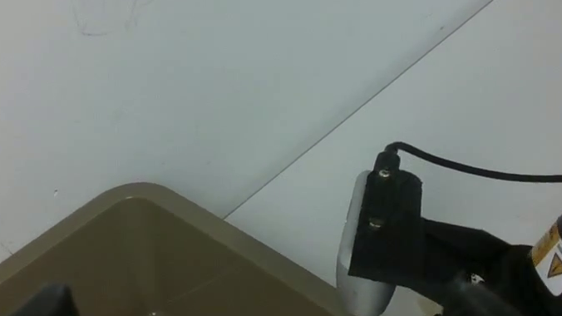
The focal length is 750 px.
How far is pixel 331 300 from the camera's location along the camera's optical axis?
409mm

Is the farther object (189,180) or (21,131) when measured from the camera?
(189,180)

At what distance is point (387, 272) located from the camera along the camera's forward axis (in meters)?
0.28

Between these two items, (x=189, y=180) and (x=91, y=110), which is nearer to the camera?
(x=91, y=110)

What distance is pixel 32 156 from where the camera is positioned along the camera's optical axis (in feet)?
1.40

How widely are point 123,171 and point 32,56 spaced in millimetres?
112

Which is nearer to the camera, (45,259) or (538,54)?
(45,259)

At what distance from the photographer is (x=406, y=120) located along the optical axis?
0.66 m

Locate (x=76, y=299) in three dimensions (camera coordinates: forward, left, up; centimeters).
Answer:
(46.2, 12.7, -8.8)

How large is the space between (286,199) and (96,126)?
0.19 m

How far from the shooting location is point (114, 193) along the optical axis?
0.47 meters

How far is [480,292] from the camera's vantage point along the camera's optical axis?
0.12m

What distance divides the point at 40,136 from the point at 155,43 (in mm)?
91

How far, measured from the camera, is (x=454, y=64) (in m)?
0.71

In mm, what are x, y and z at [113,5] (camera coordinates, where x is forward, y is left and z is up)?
(424, 96, 87)

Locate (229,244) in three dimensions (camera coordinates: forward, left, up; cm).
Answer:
(44.1, 3.1, -5.1)

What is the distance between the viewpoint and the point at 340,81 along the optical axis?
24.74 inches

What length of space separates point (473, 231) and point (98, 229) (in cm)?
23.4

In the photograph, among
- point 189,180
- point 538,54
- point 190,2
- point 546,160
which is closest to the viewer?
point 190,2

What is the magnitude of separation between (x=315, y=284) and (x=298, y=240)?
0.14m

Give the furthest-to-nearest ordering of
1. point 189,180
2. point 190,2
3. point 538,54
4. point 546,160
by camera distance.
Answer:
point 538,54
point 546,160
point 189,180
point 190,2

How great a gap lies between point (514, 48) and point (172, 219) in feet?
1.36

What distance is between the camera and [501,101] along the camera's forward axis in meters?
0.67
